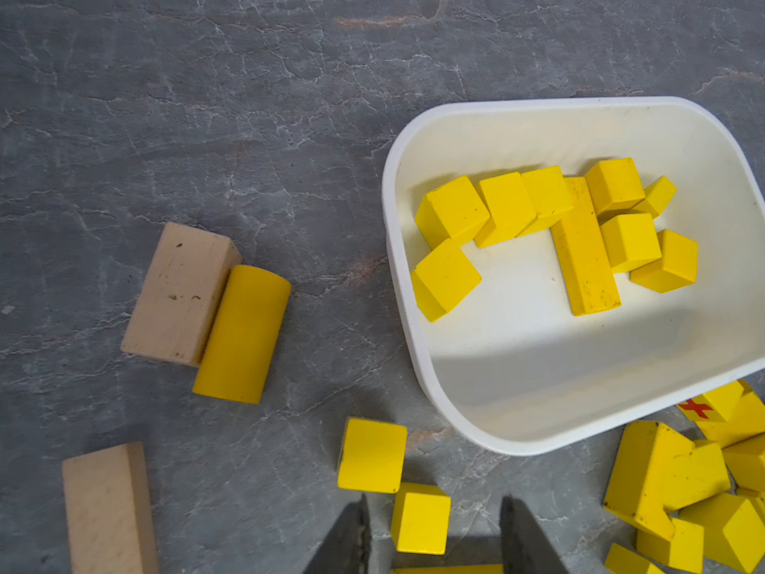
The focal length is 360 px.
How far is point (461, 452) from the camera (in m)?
0.217
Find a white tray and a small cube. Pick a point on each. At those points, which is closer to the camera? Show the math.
White tray: at (577, 102), depth ≈ 20.4 cm
Small cube: at (419, 519), depth ≈ 17.8 cm
Compare the depths: 17.8 < 20.4
Answer: small cube
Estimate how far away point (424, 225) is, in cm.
22.4
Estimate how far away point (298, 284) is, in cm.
21.0
